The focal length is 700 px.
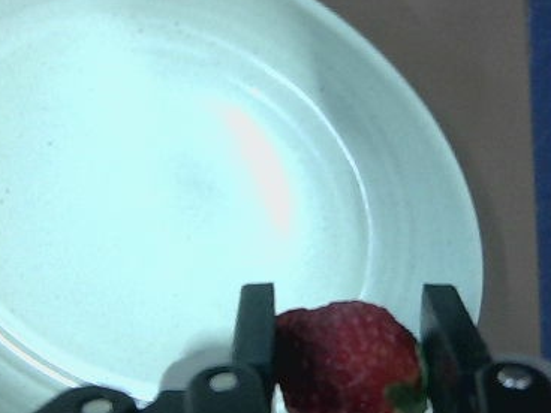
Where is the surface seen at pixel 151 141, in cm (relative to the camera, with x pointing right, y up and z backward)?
(-3.6, 1.9, -20.6)

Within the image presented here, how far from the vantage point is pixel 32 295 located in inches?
9.63

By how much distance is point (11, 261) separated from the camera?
0.238 metres

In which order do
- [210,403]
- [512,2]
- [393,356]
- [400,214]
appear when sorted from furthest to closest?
[400,214]
[512,2]
[393,356]
[210,403]

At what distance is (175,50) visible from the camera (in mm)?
188

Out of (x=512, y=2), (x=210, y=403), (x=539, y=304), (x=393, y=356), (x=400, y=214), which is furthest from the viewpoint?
(x=539, y=304)

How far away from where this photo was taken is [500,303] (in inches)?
8.78

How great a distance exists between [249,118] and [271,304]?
0.224 ft

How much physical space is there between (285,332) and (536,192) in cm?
9.3

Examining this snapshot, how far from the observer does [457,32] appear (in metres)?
0.178

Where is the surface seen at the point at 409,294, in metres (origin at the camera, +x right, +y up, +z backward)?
(0.040, -0.026, -0.211)

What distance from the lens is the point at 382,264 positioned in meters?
0.212

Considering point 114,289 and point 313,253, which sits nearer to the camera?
point 313,253

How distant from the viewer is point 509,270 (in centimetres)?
21.6

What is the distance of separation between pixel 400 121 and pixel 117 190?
3.59 inches

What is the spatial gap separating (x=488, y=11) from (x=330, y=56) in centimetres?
4.2

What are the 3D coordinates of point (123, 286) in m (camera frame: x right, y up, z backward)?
(-0.050, -0.026, -0.237)

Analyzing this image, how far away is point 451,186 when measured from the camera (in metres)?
0.184

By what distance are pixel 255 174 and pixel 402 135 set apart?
1.83 inches

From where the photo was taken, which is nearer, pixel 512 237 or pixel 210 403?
pixel 210 403

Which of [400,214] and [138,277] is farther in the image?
[138,277]

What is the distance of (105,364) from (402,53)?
154 mm

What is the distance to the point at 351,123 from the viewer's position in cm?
18.9
